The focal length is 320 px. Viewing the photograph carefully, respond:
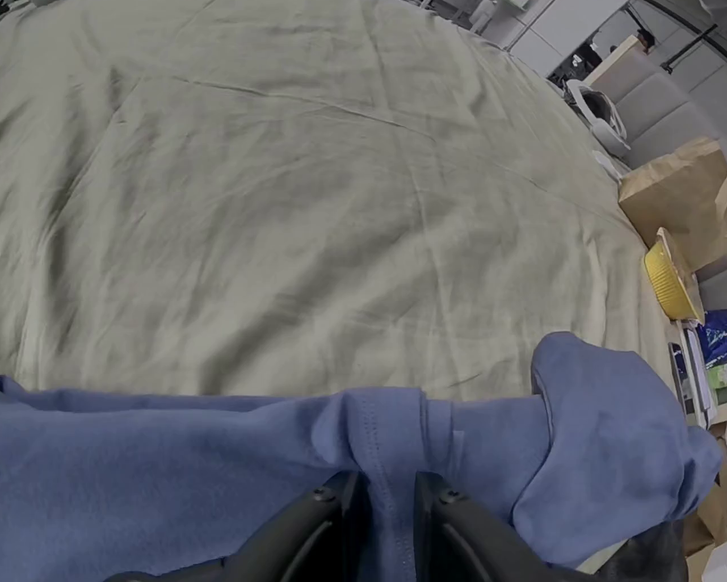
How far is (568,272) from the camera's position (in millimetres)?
248

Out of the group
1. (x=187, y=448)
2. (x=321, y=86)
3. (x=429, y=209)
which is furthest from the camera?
(x=321, y=86)

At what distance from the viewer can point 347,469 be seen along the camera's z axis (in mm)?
100

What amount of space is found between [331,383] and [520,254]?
0.176 metres

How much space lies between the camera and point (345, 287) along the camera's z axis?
147 mm

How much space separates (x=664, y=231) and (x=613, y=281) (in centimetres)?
27.0

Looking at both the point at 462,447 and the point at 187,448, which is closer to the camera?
the point at 187,448

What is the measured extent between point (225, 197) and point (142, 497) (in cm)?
13.0

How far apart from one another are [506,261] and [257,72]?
233 mm

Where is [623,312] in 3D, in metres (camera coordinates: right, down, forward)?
(0.283, 0.013, 0.276)

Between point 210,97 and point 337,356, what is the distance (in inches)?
7.32

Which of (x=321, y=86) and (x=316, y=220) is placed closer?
(x=316, y=220)

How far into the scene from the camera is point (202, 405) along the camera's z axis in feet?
0.338

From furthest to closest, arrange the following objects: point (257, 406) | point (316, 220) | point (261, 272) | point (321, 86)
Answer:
point (321, 86) → point (316, 220) → point (261, 272) → point (257, 406)

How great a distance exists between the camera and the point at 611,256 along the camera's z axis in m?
0.324

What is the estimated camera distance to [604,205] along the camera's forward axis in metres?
0.409

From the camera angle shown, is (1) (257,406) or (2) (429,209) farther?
(2) (429,209)

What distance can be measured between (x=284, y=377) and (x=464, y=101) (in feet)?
1.188

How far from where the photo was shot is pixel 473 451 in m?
0.126

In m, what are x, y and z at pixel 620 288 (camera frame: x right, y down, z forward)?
(0.299, -0.015, 0.298)

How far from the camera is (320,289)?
0.464 feet

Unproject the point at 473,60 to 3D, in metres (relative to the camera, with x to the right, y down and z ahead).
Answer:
(0.182, -0.426, 0.472)

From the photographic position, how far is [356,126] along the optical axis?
213mm
